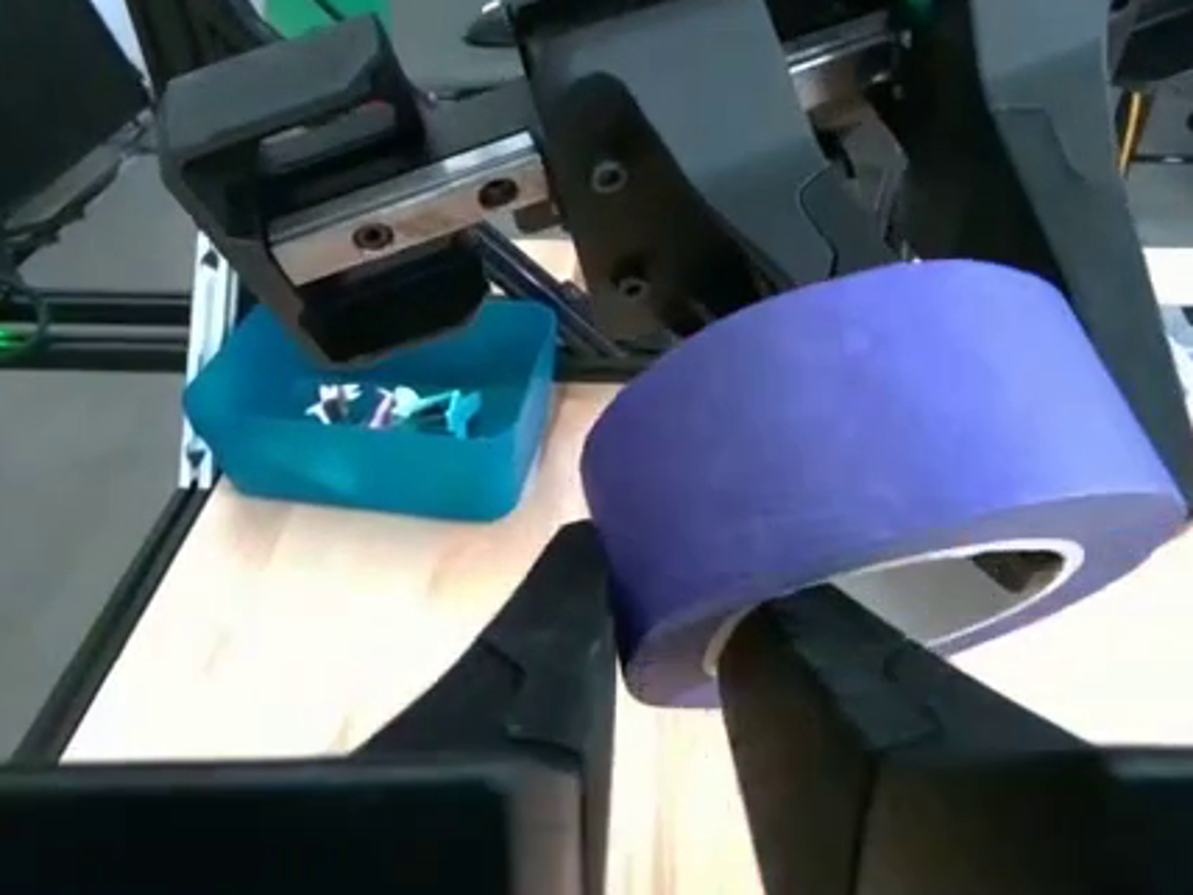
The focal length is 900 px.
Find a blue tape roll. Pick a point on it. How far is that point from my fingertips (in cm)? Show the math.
Where the fingertips would meet: at (674, 559), depth ~ 10.9 cm
Blue tape roll: at (884, 430), depth ~ 8.0 cm
Forward = object depth - fingertip depth = 8.0 - 10.9 = -2.9 cm
Right of the fingertips ~ 1.6 cm
Down from the fingertips ~ -1.6 cm
Distance = sqrt(forward**2 + right**2 + down**2) = sqrt((-2.9)**2 + 1.6**2 + (-1.6)**2) = 3.7 cm
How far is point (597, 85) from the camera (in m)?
0.113
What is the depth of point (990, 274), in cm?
8.8
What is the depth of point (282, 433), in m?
0.479
